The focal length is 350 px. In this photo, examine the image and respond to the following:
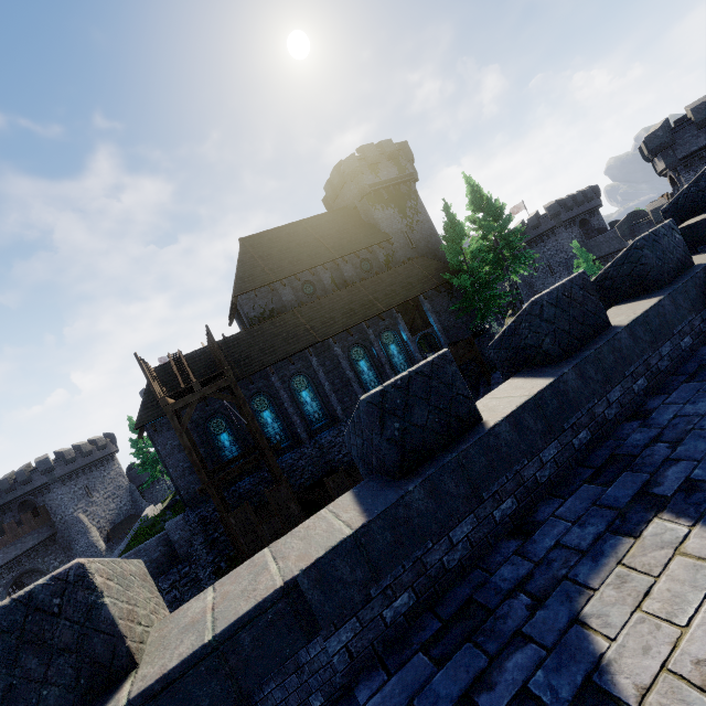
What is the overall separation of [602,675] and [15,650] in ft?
13.3

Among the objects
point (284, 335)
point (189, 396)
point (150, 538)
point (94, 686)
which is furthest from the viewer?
point (284, 335)

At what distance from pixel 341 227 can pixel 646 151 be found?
28706 millimetres

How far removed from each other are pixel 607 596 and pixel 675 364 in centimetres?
449

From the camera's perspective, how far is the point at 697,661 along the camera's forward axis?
210 cm

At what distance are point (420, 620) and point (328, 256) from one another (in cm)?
2931

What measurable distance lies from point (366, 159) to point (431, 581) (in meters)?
35.7

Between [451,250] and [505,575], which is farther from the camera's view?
[451,250]

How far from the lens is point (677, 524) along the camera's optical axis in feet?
9.75

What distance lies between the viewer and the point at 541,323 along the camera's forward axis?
5.01 m

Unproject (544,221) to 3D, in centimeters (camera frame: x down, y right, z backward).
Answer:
(-1823, 2647, -4881)

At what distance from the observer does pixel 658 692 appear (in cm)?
204

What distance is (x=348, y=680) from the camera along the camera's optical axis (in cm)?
302

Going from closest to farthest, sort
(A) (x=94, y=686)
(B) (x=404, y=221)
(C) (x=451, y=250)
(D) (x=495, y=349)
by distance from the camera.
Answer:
(A) (x=94, y=686), (D) (x=495, y=349), (C) (x=451, y=250), (B) (x=404, y=221)

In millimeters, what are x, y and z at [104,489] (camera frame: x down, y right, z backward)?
(18682, -34111, -48406)

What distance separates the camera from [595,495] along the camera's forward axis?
147 inches

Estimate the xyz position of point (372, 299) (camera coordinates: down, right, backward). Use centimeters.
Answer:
(-432, 156, -2848)

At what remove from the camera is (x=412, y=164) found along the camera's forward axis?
3488cm

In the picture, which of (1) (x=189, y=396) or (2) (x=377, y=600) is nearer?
(2) (x=377, y=600)

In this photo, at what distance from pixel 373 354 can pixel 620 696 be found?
25.3 metres

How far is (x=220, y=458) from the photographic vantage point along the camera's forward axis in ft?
73.0

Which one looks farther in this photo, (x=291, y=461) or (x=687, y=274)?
(x=291, y=461)

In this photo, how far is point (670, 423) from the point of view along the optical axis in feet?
14.3
